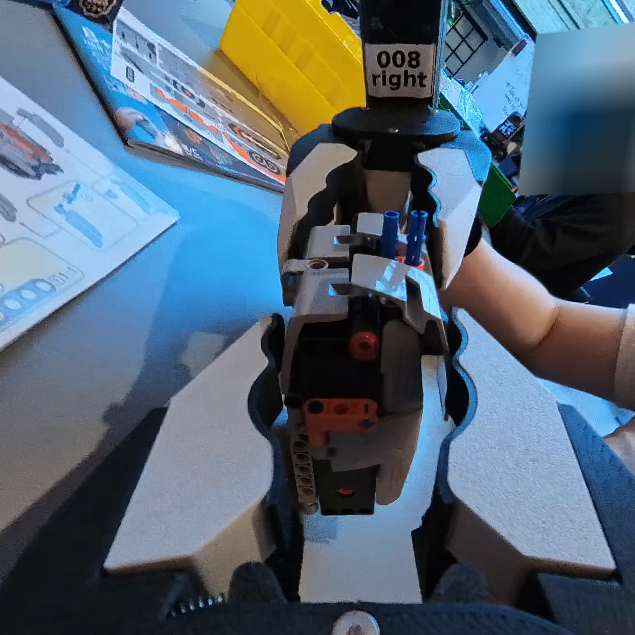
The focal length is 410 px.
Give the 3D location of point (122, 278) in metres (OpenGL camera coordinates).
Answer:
(-0.089, 0.017, -0.206)

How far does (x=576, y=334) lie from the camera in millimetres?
386

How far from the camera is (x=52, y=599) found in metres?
0.06

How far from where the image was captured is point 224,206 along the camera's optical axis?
30.6cm

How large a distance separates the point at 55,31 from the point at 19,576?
349 millimetres

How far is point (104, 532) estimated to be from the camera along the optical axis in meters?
0.07

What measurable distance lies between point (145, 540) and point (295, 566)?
0.392ft

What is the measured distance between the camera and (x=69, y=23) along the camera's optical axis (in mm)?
310

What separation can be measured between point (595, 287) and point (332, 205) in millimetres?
1402

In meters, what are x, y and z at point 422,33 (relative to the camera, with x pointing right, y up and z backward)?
(0.057, 0.148, -0.224)

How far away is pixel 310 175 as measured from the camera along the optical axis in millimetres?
196

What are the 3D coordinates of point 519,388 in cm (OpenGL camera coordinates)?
(4.8, -1.7, -9.0)

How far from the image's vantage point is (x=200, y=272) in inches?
9.60

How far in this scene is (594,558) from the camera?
0.05 m

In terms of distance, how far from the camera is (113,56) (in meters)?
0.32

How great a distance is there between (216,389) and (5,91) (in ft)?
0.74

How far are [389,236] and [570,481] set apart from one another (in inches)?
3.29
